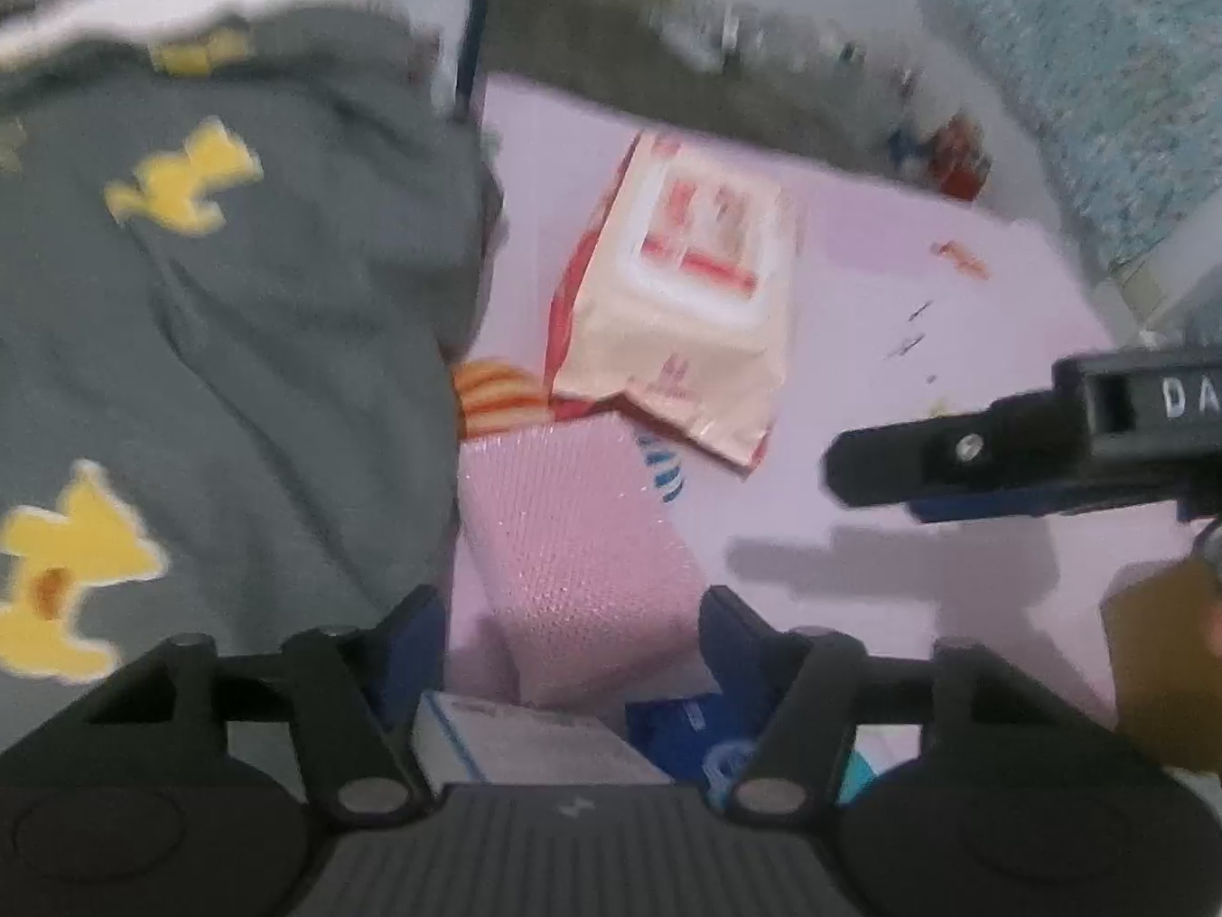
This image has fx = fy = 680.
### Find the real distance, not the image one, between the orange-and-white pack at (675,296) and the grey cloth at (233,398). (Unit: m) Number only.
0.189

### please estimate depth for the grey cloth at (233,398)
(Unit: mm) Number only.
204

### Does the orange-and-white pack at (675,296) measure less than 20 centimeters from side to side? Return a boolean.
True

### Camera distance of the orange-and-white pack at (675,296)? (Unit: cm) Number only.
29.4

